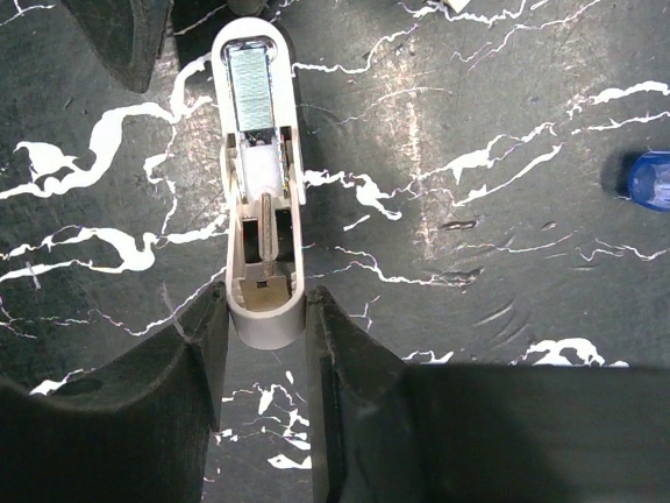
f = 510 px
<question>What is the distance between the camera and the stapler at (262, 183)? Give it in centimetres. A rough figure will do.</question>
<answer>Around 17 centimetres.</answer>
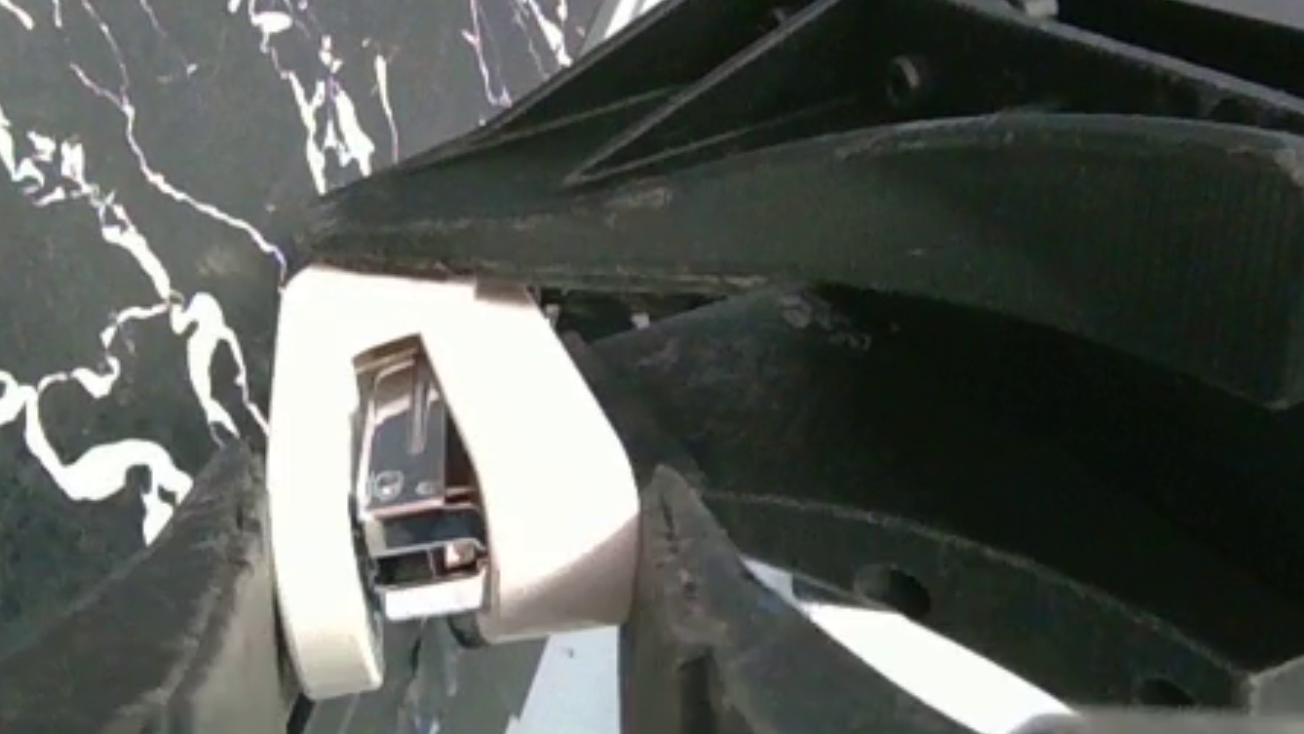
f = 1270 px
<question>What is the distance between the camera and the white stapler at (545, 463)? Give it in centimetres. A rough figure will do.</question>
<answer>Around 13 centimetres.</answer>
